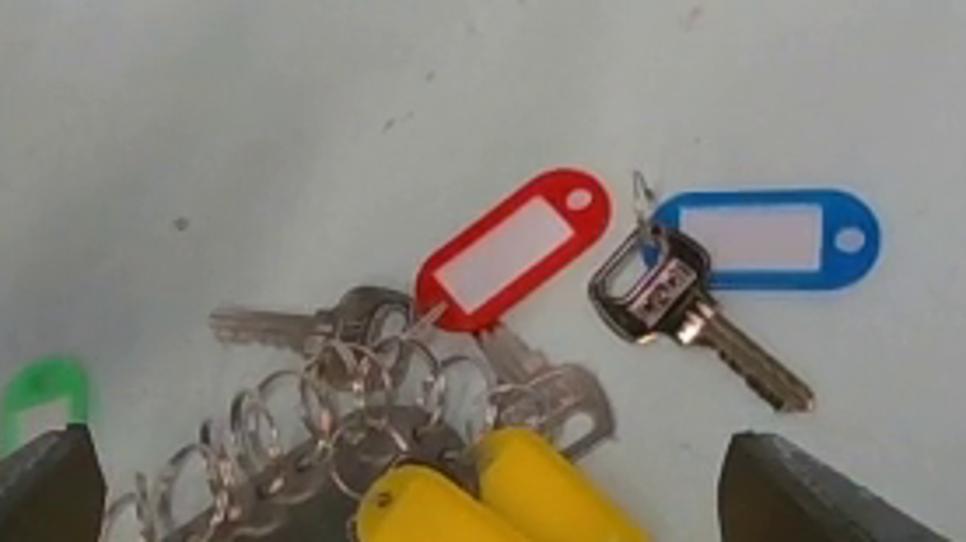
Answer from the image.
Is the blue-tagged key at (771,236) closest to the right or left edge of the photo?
right

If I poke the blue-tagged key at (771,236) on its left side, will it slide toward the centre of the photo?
no

